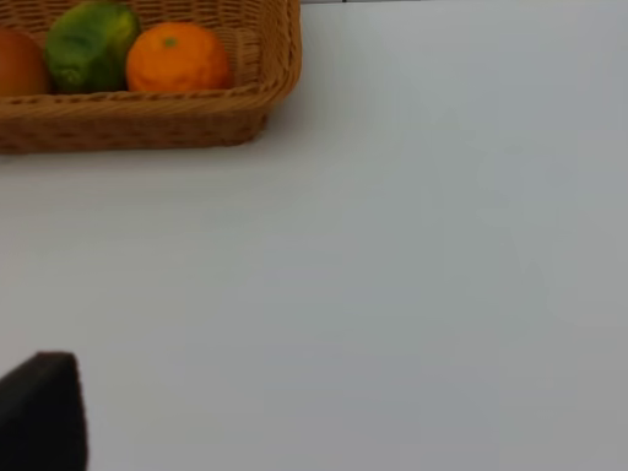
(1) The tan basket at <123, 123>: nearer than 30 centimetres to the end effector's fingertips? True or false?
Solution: False.
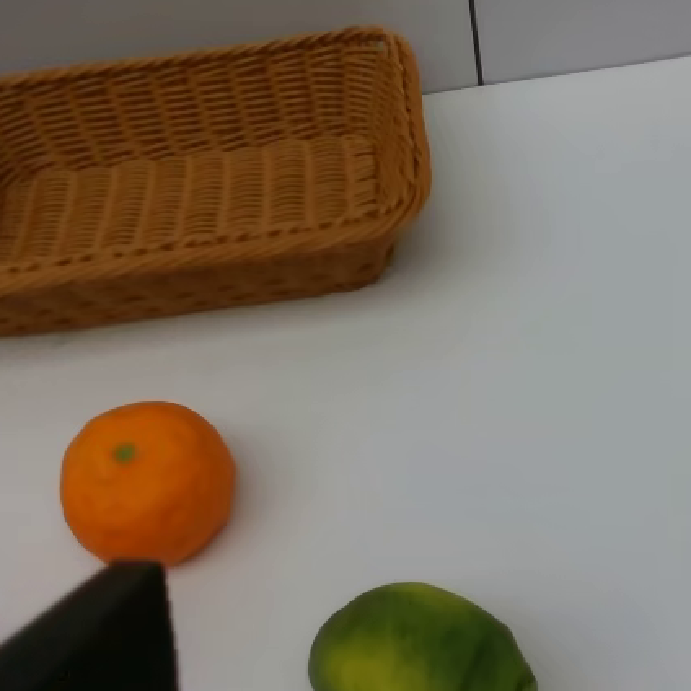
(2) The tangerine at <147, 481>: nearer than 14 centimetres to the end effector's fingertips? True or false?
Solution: False.
